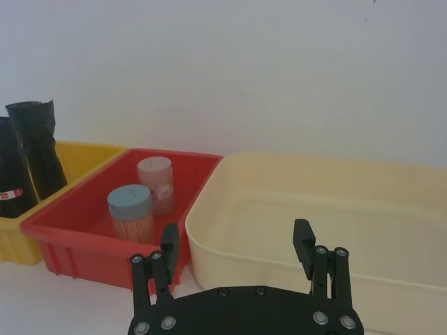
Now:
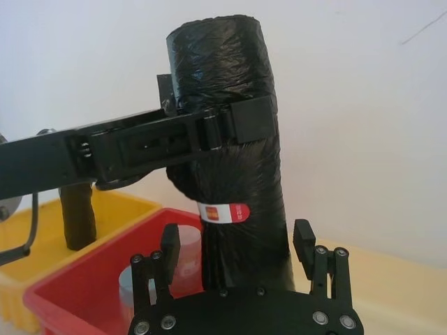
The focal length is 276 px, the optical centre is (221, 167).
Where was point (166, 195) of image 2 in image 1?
[128, 139]
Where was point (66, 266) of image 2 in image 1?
[51, 201]
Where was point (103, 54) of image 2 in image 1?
out of view
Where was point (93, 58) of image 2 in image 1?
out of view
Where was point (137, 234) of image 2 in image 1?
[111, 171]
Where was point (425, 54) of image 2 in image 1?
out of view
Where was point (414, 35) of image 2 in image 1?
out of view
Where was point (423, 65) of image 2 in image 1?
out of view
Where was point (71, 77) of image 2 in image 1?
out of view
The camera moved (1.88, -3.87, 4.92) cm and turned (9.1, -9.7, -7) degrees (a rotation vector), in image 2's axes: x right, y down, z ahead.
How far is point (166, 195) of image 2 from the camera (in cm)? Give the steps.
Same point in image 1: (128, 139)
Lens distortion: small
Corrected for the turn = (128, 139) rotated by (-9.1, 9.7, 7) degrees = (179, 175)
Shift in y = 175 - 195 = -20 px
Pixels from centre = 175 - 167 = 8 px
Depth = (focal length · move down - pixels from centre · move ahead) / shift = (276 · (-3.87) - 8 · 4.92) / (-20) = (-1068.12 - 39.36) / (-20) = -1107.48 / (-20) = 55.4 cm
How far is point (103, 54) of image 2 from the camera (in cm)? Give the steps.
Same point in image 1: out of view, so can't triangulate
Depth by eye ≈ 52.2 cm
